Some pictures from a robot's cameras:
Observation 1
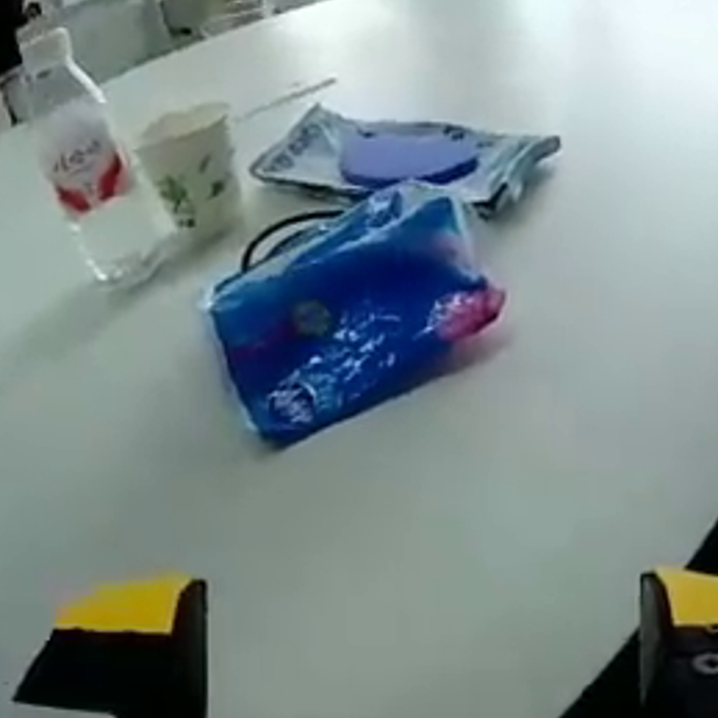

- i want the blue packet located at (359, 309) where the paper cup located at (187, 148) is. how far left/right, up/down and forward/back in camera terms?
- Left by 4.8 inches, up by 4.2 inches, forward by 2.7 inches
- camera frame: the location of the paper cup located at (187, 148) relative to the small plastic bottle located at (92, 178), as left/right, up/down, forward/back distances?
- Right by 1.9 inches, up by 1.0 inches, forward by 1.4 inches
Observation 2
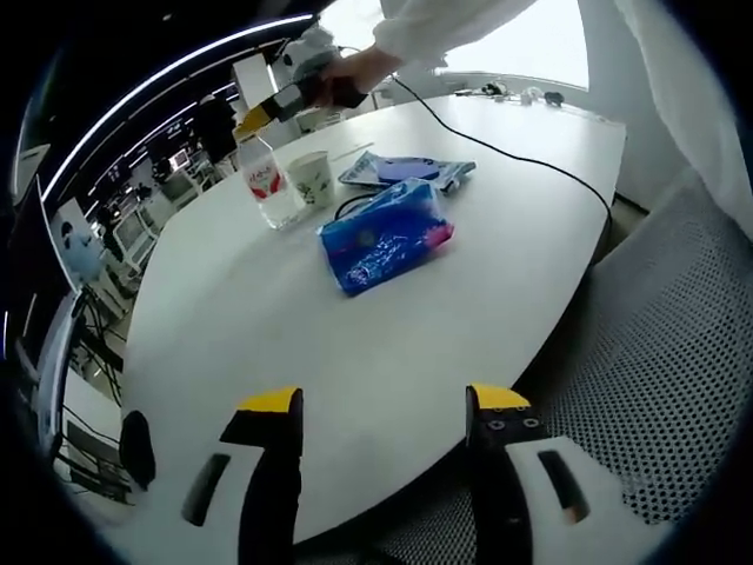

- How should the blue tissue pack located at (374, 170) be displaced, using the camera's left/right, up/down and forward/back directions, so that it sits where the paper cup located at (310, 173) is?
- Left by 3.6 inches, down by 1.6 inches, back by 3.6 inches
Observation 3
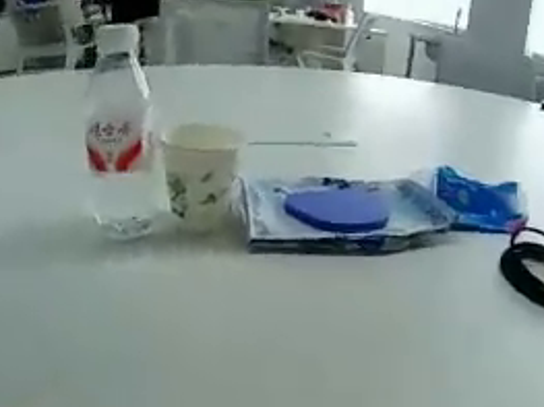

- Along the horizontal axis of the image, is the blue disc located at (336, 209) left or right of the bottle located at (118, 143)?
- Right
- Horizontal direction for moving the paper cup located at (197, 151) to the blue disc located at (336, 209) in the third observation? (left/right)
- Right
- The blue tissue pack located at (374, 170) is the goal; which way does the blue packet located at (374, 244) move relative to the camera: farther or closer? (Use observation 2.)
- Farther
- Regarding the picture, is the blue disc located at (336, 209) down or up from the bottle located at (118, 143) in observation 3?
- Down
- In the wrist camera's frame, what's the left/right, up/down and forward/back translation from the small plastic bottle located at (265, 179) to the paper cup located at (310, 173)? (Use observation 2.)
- Right by 2.2 inches, up by 0.7 inches, forward by 1.4 inches
